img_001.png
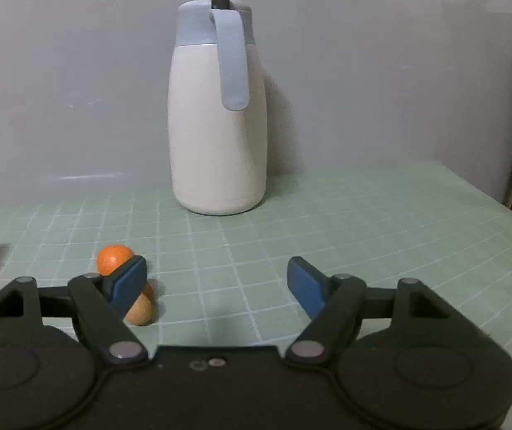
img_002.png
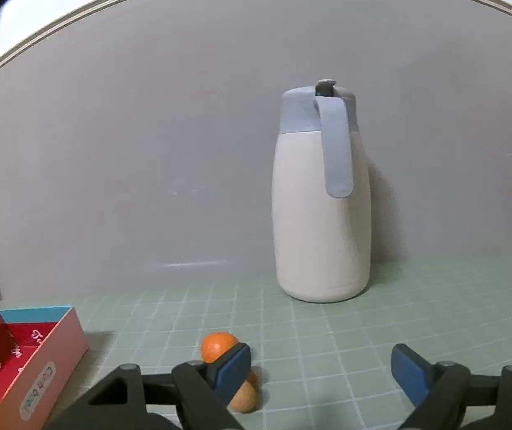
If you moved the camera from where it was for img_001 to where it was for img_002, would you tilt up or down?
up
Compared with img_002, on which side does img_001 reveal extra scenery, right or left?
right
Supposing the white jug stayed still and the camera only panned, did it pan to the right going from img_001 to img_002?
no
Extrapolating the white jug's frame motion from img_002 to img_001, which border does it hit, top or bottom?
top
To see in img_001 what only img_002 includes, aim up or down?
up
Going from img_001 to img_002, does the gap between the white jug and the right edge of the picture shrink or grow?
shrink
